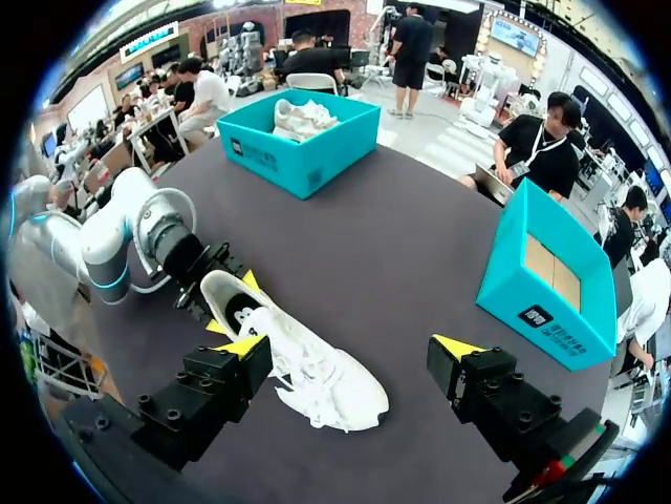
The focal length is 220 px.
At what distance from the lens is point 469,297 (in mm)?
363

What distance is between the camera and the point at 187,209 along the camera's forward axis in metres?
0.453

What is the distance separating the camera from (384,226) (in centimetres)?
44.0

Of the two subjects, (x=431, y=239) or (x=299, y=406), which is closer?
(x=299, y=406)

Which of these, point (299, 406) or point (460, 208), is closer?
point (299, 406)

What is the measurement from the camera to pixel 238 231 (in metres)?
0.419

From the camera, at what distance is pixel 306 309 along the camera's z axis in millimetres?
344

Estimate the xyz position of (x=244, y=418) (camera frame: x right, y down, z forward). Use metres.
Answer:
(-0.161, 0.243, 0.241)

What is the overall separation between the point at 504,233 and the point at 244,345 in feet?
1.560

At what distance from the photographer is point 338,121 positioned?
544mm

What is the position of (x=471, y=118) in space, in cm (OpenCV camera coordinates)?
(209.7, -244.1, 285.4)

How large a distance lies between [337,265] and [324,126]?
39.7 centimetres

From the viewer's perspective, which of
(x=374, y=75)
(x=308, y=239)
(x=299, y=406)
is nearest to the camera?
(x=299, y=406)

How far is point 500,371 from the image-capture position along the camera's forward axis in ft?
0.204

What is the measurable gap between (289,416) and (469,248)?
0.456 meters

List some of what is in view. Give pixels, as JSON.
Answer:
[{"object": "empty shoebox", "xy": [545, 273]}]

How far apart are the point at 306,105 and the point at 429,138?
225.0 centimetres

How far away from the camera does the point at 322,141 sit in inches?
15.66
